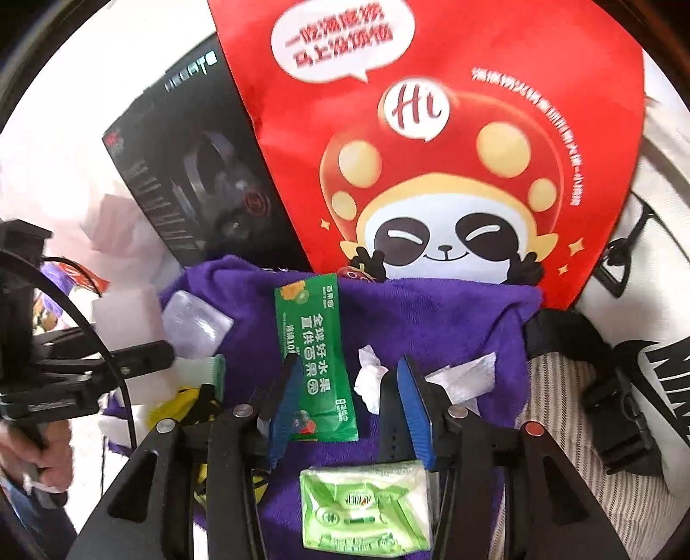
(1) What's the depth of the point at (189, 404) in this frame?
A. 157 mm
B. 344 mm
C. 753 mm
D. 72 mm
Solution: A.
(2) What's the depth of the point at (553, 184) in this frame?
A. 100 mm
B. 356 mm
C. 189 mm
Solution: A.
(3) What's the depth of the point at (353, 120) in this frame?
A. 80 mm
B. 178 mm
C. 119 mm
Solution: C.
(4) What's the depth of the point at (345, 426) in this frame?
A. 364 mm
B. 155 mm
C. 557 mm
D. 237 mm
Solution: B.
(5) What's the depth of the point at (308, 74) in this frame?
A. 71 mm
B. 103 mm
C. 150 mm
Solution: B.
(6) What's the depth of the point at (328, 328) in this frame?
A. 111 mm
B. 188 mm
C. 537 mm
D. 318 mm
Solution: B.
